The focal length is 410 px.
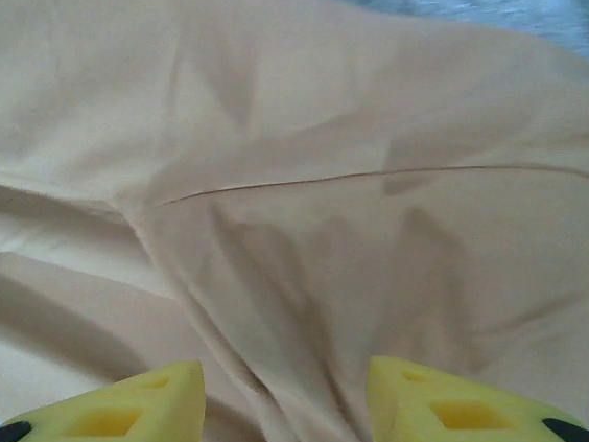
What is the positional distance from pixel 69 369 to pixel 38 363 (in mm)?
12

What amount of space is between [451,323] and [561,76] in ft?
0.296

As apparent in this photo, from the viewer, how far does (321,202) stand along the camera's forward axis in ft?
0.454

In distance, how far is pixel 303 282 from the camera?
0.139m

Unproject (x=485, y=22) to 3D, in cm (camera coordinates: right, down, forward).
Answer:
(6.5, -6.8, 14.1)

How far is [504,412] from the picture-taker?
66 millimetres

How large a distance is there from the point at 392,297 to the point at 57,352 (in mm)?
120

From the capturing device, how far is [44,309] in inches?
5.67

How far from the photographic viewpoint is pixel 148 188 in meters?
0.138

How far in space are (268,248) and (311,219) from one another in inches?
0.69

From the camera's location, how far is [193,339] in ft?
0.470

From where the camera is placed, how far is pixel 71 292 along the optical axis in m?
0.145

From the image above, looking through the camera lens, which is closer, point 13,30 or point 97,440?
point 97,440

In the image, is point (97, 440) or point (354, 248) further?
point (354, 248)

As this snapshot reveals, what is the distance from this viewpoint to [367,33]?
0.138 meters

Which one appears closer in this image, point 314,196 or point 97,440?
point 97,440

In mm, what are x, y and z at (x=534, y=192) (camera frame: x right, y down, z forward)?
(80, -9, 139)

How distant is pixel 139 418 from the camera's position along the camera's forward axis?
6.7cm

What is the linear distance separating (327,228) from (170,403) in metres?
0.081

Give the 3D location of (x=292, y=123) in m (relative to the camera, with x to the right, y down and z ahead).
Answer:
(-0.001, -0.033, 0.137)

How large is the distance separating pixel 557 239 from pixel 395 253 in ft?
0.178
